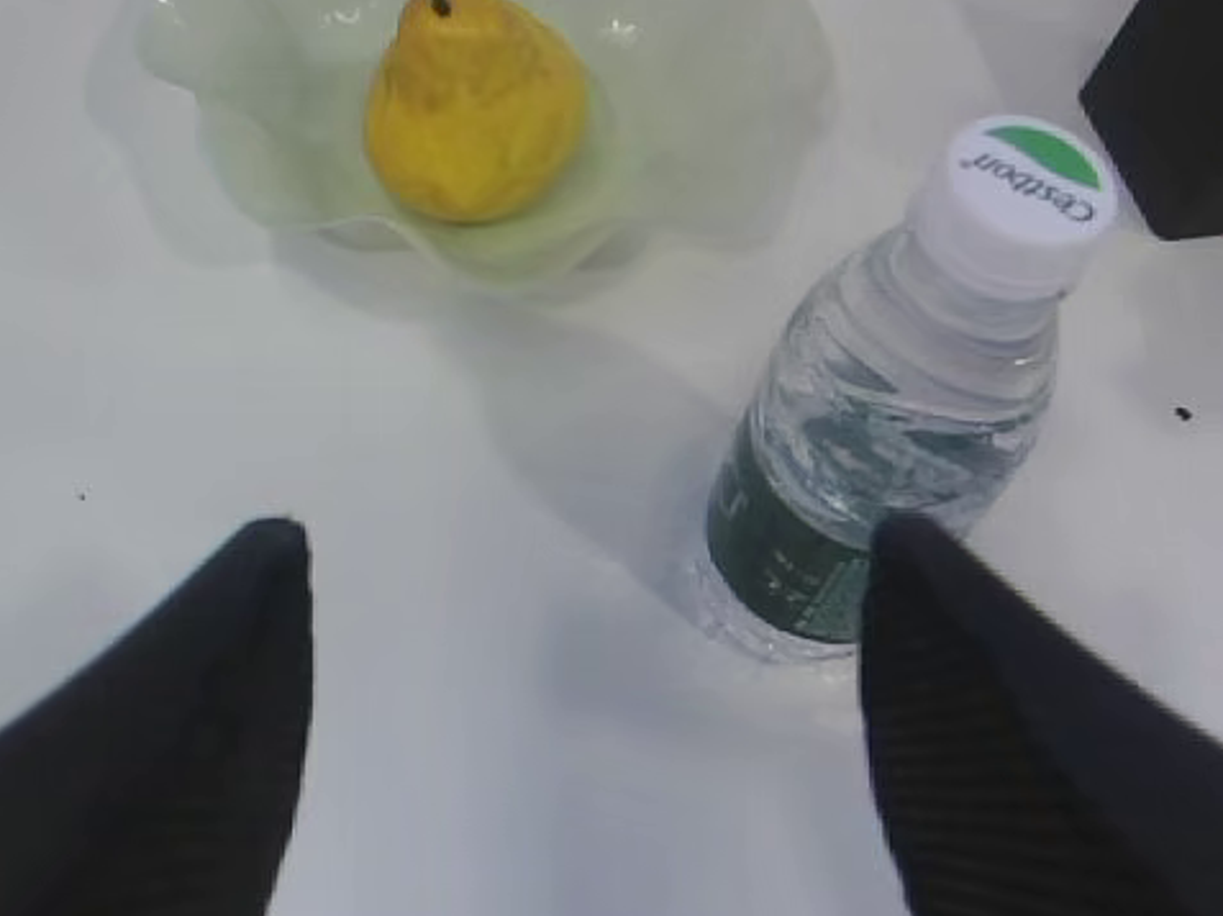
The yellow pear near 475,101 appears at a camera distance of 15 inches.
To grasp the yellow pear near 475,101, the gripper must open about 3 inches.
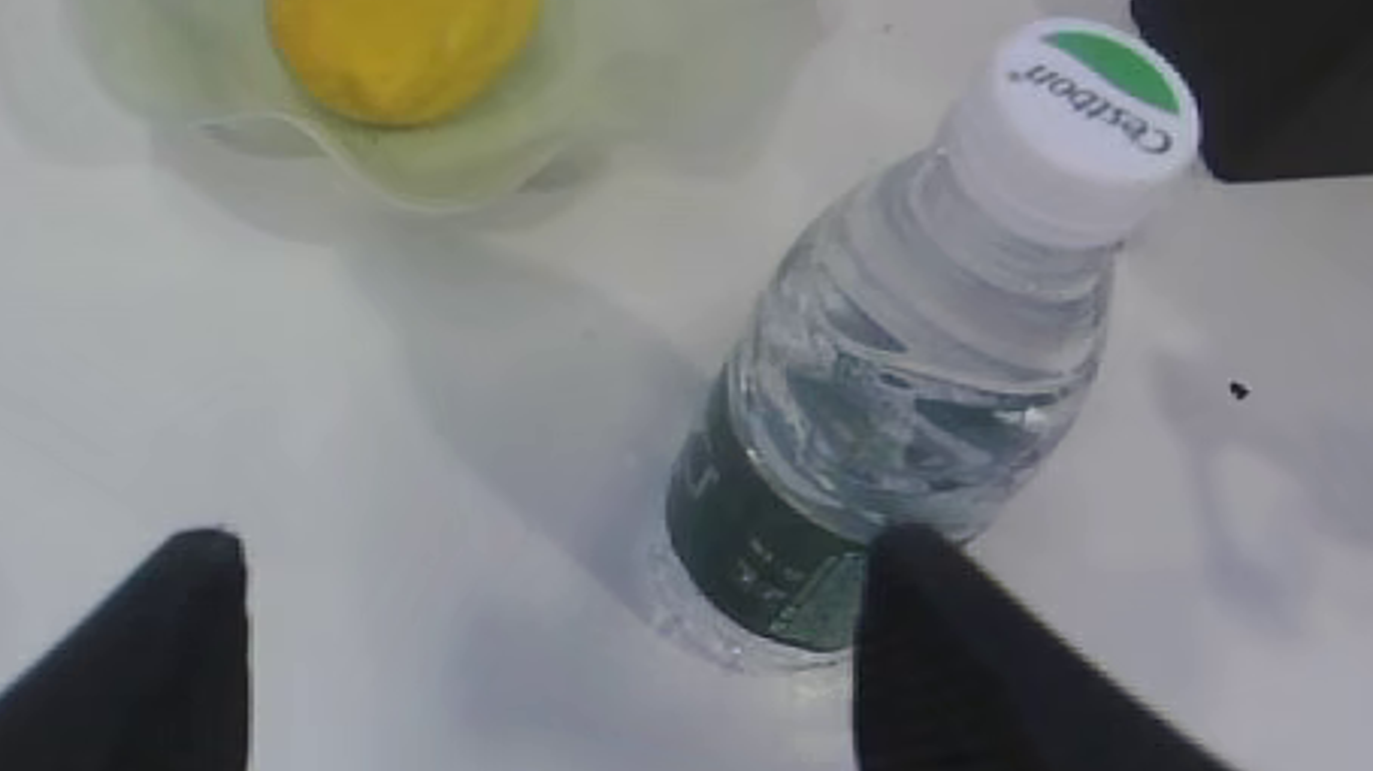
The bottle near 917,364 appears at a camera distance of 10 inches.
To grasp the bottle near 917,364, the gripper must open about 2 inches.
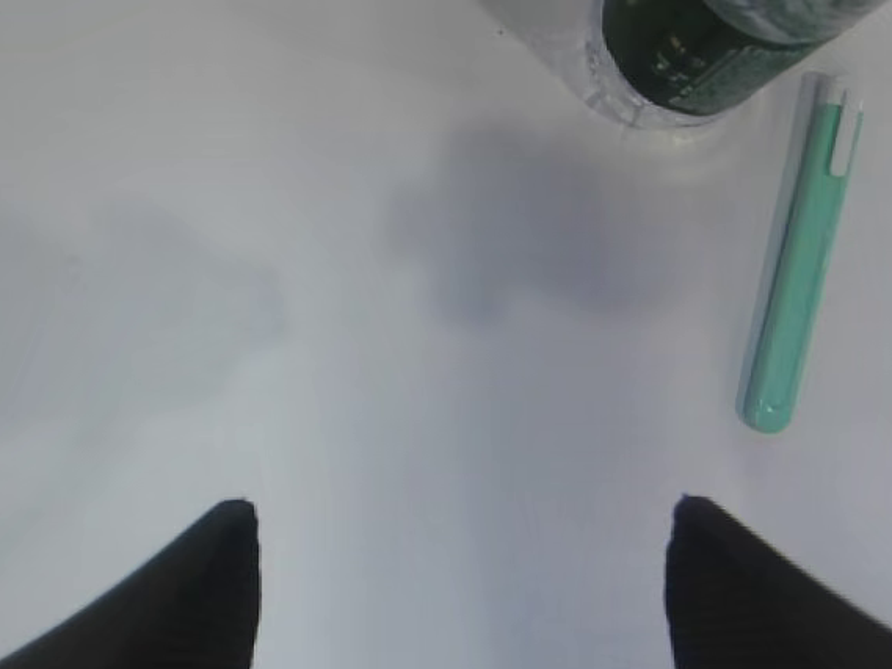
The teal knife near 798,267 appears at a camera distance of 11 inches.
